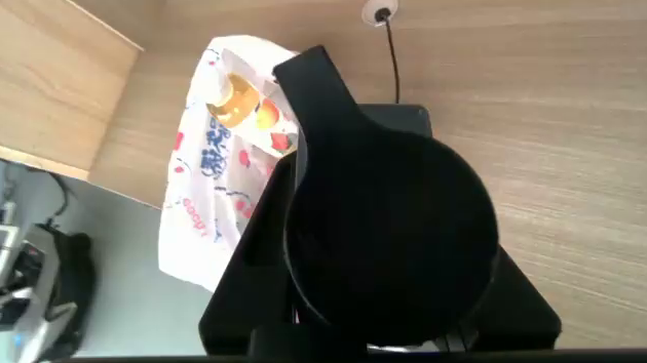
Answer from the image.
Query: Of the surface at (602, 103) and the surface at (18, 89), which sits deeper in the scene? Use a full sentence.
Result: Seen from the camera, of the surface at (602, 103) and the surface at (18, 89) the further one is the surface at (18, 89).
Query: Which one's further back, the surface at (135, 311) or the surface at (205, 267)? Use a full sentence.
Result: Between the surface at (135, 311) and the surface at (205, 267), the more distant from the lens is the surface at (135, 311).
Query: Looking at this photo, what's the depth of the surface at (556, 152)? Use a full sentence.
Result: The z-distance from the camera to the surface at (556, 152) is 36.3 cm.
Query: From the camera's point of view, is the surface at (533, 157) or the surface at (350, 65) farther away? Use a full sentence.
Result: Measured from the camera, the farther of the surface at (350, 65) and the surface at (533, 157) is the surface at (350, 65).
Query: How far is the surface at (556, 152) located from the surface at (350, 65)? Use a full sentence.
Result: Measured point to point, the surface at (556, 152) and the surface at (350, 65) are 30.3 cm apart.
